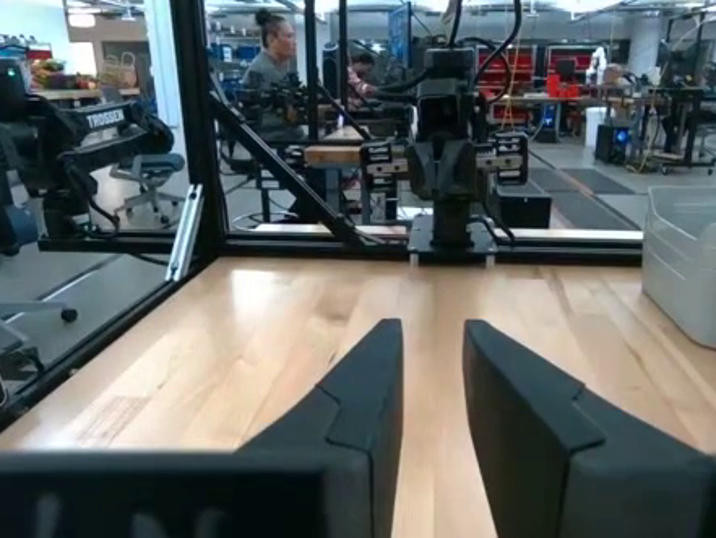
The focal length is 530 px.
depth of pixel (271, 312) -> It's 23.5 inches away.
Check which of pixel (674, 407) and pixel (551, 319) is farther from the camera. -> Pixel (551, 319) is further away.
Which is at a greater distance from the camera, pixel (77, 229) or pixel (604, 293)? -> Farther: pixel (77, 229)
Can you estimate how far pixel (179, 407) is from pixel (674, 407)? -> Looks like 15.5 inches.
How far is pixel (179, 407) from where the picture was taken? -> Maybe 16.9 inches.
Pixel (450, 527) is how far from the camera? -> It's about 12.0 inches away.
